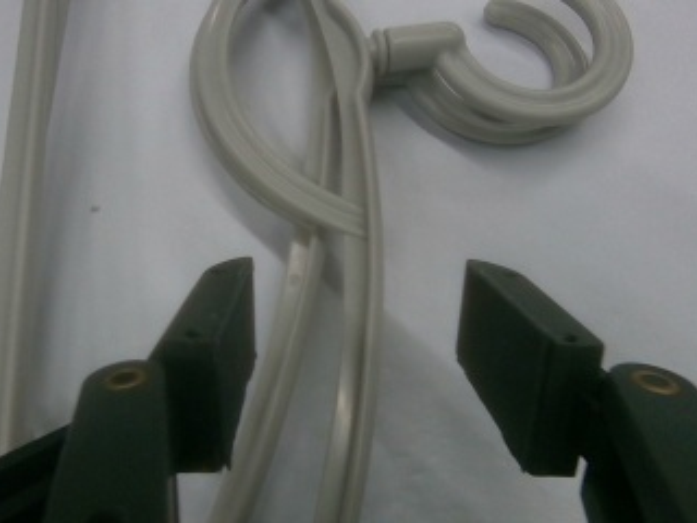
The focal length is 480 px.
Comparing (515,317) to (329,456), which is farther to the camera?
(329,456)

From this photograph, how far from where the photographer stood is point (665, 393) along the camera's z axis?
0.214 feet

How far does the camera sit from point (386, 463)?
12.1cm

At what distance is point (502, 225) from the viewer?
148 mm

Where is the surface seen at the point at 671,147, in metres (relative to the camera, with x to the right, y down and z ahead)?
(0.104, -0.037, 0.160)

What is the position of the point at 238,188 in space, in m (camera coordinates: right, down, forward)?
(-0.036, -0.024, 0.151)

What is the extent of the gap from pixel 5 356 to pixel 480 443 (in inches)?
5.22

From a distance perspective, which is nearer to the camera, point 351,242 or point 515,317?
point 515,317

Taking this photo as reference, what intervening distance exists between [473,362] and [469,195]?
0.072m

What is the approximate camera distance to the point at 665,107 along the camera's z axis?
0.545ft

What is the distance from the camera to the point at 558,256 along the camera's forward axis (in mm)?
144

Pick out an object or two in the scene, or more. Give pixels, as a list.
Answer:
- hangers (349, 317)

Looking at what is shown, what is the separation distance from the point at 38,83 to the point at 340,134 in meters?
0.116

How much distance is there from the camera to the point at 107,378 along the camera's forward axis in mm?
62

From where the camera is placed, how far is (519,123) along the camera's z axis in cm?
15.2

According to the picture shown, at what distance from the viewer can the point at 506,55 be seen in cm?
17.4

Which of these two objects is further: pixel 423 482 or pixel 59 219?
pixel 59 219

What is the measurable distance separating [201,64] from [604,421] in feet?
0.466
